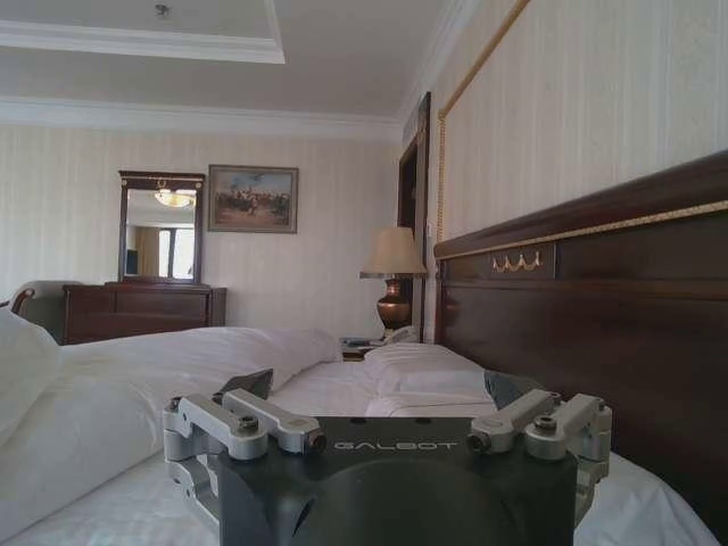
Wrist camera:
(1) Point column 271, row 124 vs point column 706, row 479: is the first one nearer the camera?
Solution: no
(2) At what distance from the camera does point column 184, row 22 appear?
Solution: 2.84 m
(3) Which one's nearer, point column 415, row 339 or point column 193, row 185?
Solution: point column 415, row 339
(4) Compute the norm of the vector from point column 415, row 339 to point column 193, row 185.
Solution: 2.61 m
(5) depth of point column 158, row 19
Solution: 2.82 m
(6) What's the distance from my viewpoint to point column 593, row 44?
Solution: 1.11 m
